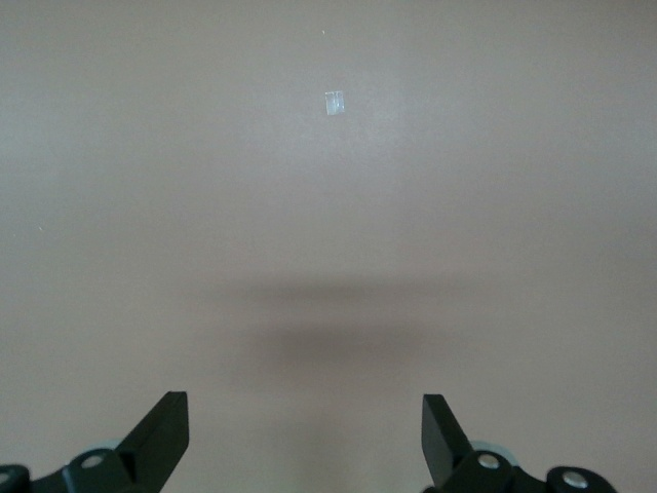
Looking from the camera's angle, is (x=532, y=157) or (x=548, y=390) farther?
(x=548, y=390)

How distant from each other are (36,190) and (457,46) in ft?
2.075

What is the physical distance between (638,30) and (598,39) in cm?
4.7

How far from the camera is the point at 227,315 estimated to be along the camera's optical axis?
0.604 metres

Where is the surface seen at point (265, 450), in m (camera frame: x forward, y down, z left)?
(0.641, 0.323, 0.108)

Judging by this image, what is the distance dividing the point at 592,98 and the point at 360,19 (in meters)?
0.326

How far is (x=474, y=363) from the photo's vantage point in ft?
1.962

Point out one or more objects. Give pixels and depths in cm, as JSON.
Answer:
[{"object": "table", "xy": [305, 431], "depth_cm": 63.2}]

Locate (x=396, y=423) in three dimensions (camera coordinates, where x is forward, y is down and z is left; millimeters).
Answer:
(621, 271, -102)

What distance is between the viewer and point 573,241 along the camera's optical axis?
1.840ft

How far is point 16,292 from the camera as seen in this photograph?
0.613 m

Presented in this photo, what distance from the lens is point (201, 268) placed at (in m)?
0.593

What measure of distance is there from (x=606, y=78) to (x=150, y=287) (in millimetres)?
702

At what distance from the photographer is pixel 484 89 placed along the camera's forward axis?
52.9 cm

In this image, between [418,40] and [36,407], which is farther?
[36,407]

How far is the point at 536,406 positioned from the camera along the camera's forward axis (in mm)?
604

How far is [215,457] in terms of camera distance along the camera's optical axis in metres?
0.648

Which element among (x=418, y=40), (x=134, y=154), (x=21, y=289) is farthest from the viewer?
(x=21, y=289)
